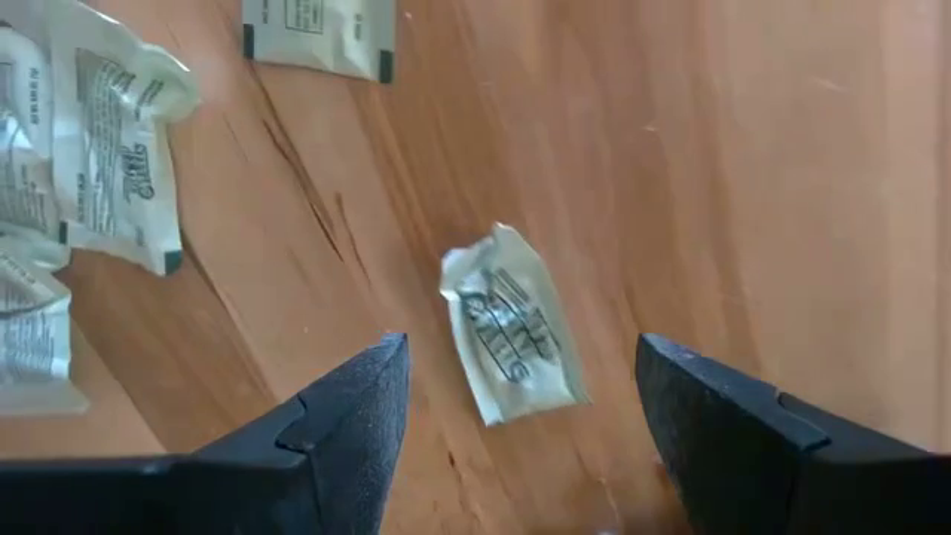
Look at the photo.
To hide the cream packet located at (332, 36), which half of the photo should you cover, the right or left? left
After a quarter turn to the right, which edge would the cream packet located at (332, 36) be closer to, the top or bottom? top
Which of the white packet located at (497, 287) or the cream packet located at (332, 36) would a wiper moving downward from the image's top border reach sooner? the cream packet
